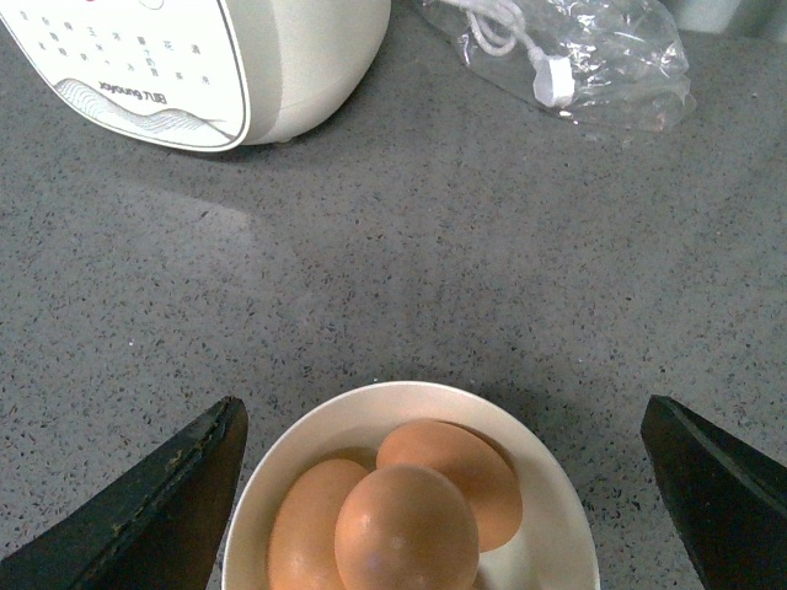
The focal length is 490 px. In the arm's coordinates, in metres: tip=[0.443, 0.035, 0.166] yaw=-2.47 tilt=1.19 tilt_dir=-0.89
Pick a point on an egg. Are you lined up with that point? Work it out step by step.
Egg: pixel (406, 530)
Spot straight below the gripper: (425, 476)
Gap right in the image: about -0.006 m
Gap up in the image: about -0.013 m
Image right, in the arm's axes = (cos(yaw), sin(yaw)) = (cos(-2.47), sin(-2.47)) = (-0.783, -0.622)
Image up, in the arm's axes = (-sin(yaw), cos(yaw)) = (0.622, -0.783)
Move = gap right * image right + gap up * image up = -0.006 * (-0.783, -0.622) + (-0.013) * (0.622, -0.783) = (-0.003, 0.014) m
New position = tip + move = (0.443, 0.035) + (-0.003, 0.014) = (0.440, 0.049) m
Length of the move = sqrt((-0.003)^2 + 0.014^2) = 0.014 m
Lined up (within 0.02 m)? 0.014 < 0.02, so yes
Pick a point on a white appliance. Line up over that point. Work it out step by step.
White appliance: pixel (186, 63)
Spot straight below the gripper: (425, 476)
Gap right in the image: about -0.116 m
Gap up in the image: about 0.203 m
Image right, in the arm's axes = (cos(yaw), sin(yaw)) = (cos(-2.47), sin(-2.47)) = (-0.783, -0.622)
Image up, in the arm's axes = (-sin(yaw), cos(yaw)) = (0.622, -0.783)
Move = gap right * image right + gap up * image up = -0.116 * (-0.783, -0.622) + 0.203 * (0.622, -0.783) = (0.217, -0.087) m
New position = tip + move = (0.443, 0.035) + (0.217, -0.087) = (0.660, -0.052) m
Length of the move = sqrt(0.217^2 + (-0.087)^2) = 0.234 m
Lined up before the move (within 0.02 m)? 0.234 >= 0.02, so no
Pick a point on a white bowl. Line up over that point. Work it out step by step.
White bowl: pixel (541, 467)
Spot straight below the gripper: (425, 476)
Gap right in the image: about 0.041 m
Gap up in the image: about 0.015 m
Image right, in the arm's axes = (cos(yaw), sin(yaw)) = (cos(-2.47), sin(-2.47)) = (-0.783, -0.622)
Image up, in the arm's axes = (-sin(yaw), cos(yaw)) = (0.622, -0.783)
Move = gap right * image right + gap up * image up = 0.041 * (-0.783, -0.622) + 0.015 * (0.622, -0.783) = (-0.023, -0.037) m
New position = tip + move = (0.443, 0.035) + (-0.023, -0.037) = (0.420, -0.002) m
Length of the move = sqrt((-0.023)^2 + (-0.037)^2) = 0.044 m
Lined up before the move (within 0.02 m)? 0.044 >= 0.02, so no
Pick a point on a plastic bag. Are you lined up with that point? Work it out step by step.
Plastic bag: pixel (566, 55)
Spot straight below the gripper: (425, 476)
Gap right in the image: about 0.108 m
Gap up in the image: about 0.297 m
Image right, in the arm's axes = (cos(yaw), sin(yaw)) = (cos(-2.47), sin(-2.47)) = (-0.783, -0.622)
Image up, in the arm's axes = (-sin(yaw), cos(yaw)) = (0.622, -0.783)
Move = gap right * image right + gap up * image up = 0.108 * (-0.783, -0.622) + 0.297 * (0.622, -0.783) = (0.100, -0.300) m
New position = tip + move = (0.443, 0.035) + (0.100, -0.300) = (0.543, -0.265) m
Length of the move = sqrt(0.100^2 + (-0.300)^2) = 0.316 m
Lined up (within 0.02 m)? 0.316 >= 0.02, so no
